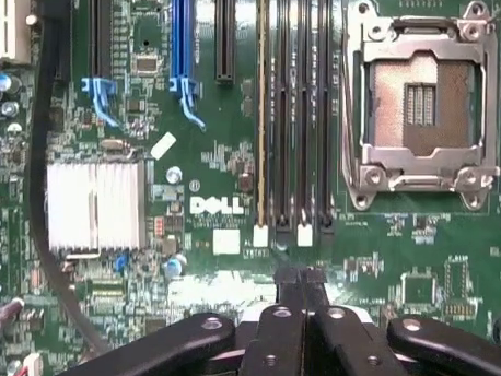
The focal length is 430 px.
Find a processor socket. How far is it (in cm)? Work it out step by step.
Position in the image: (420, 78)
Edge pixels: (420, 18), (420, 190)
Span in pixels = 190 - 18 = 172 px
Physical span: about 8.4 cm
Distance = focal length * physical span / span in pixels = 430 * 8.4 / 172 = 21.0 cm
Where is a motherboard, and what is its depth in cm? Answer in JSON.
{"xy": [291, 86], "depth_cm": 21.3}
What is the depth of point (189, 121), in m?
0.215
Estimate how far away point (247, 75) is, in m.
0.214
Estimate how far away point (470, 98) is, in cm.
21.2
